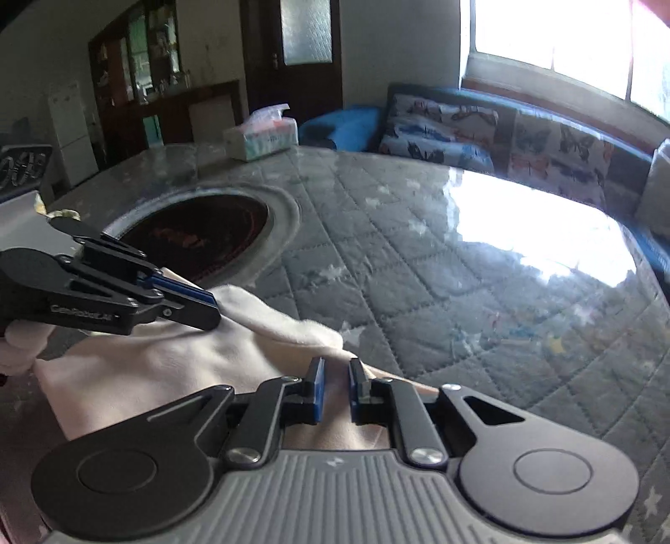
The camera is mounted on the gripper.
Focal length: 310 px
range the spot at (x=459, y=382) to the spot at (x=197, y=79) (m):
3.020
farther of the spot at (x=225, y=216) and the spot at (x=197, y=79):
spot at (x=197, y=79)
camera distance the spot at (x=459, y=382) minus the spot at (x=500, y=447) (m):
0.126
the spot at (x=574, y=126)/the spot at (x=489, y=95) closer to camera:
spot at (x=574, y=126)
